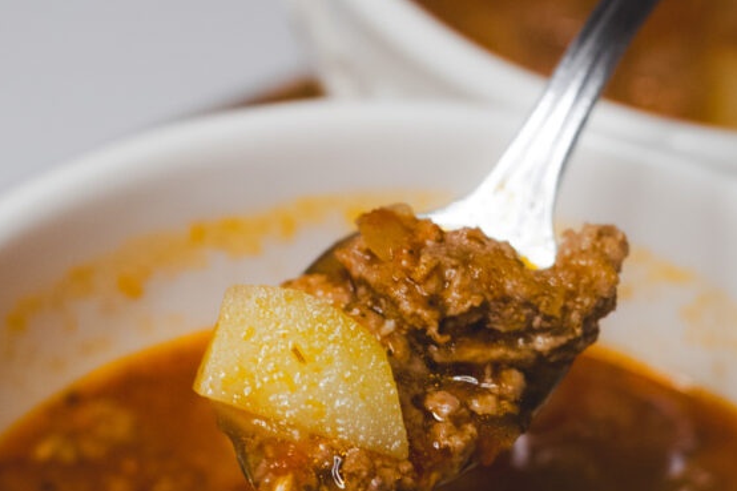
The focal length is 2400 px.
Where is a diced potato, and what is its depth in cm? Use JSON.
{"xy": [303, 369], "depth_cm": 27.9}
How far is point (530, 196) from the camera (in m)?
0.311
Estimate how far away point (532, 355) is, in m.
0.288
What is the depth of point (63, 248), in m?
0.321
